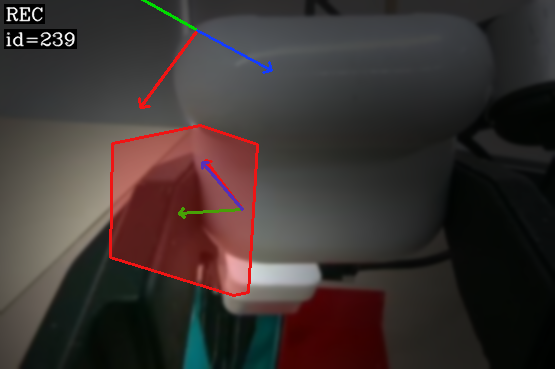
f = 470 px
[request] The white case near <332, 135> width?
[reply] Close to 4.6 cm.
